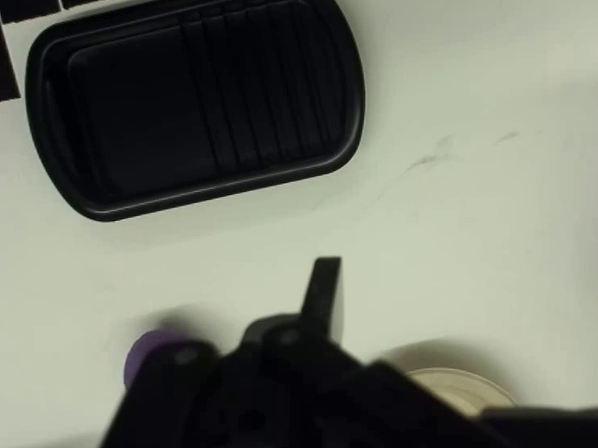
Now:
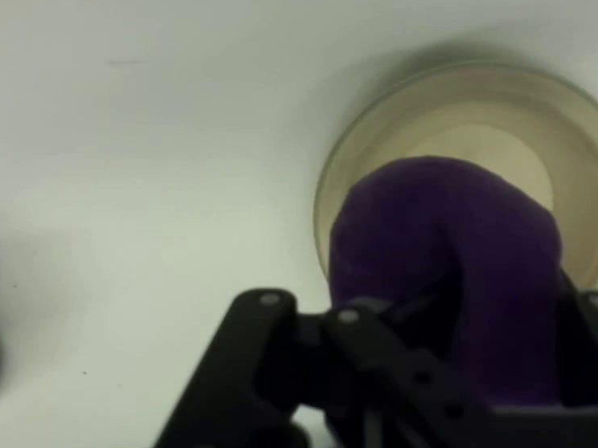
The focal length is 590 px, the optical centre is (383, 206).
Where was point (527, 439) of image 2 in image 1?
on the gripper
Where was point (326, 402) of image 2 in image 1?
on the gripper
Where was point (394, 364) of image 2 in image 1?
on the gripper
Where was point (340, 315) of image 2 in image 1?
on the gripper
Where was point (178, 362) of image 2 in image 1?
out of view
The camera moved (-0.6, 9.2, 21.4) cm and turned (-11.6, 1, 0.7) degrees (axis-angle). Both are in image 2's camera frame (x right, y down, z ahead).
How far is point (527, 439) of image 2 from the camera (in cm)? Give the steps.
In image 1: it moves with the camera, so can't triangulate
Depth by eye ≈ 8.0 cm
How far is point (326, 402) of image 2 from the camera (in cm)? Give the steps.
In image 1: it moves with the camera, so can't triangulate
Depth by eye ≈ 9.7 cm
